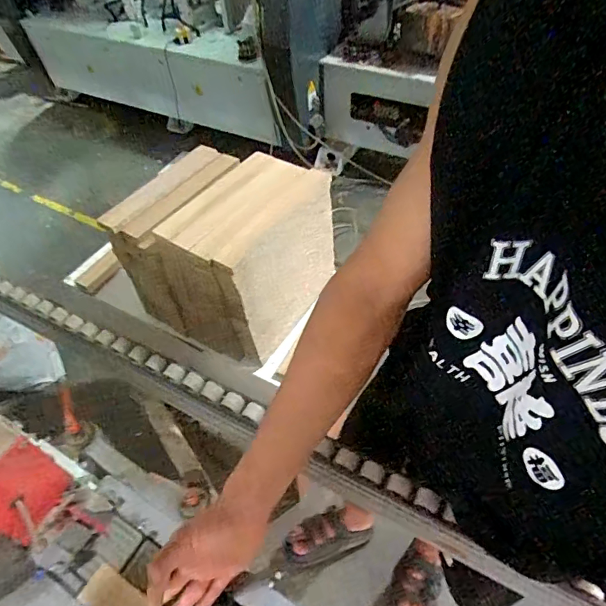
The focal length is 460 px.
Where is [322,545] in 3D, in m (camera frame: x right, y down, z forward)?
(0.058, 0.718, 1.356)

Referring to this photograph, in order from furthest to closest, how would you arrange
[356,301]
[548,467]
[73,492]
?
[73,492] → [356,301] → [548,467]

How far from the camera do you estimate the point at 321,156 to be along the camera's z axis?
2.61 m

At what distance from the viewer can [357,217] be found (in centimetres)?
237.4

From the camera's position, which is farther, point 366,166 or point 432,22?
point 366,166

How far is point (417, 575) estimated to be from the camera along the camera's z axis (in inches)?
53.51

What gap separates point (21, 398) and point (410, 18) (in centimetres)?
227.8

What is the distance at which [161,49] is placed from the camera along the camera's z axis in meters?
2.50

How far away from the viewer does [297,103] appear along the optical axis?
2.33 m

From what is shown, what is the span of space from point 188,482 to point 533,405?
0.68m

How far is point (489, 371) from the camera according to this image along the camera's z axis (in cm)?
42.0

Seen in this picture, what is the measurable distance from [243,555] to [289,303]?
0.54 m

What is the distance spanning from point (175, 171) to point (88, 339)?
387 millimetres

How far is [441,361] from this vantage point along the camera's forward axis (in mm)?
451

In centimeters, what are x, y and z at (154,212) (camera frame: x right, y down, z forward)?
(-28.6, -17.3, 88.3)

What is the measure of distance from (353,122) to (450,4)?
0.66 m

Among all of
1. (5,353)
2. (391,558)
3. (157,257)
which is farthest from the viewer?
(5,353)

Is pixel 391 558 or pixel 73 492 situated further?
pixel 391 558

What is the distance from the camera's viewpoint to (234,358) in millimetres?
991

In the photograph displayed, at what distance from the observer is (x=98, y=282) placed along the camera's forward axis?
44.87 inches

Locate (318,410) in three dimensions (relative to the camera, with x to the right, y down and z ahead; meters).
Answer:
(0.017, 0.120, 0.512)

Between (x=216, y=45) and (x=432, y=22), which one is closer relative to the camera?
(x=432, y=22)

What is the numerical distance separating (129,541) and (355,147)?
2.31 meters
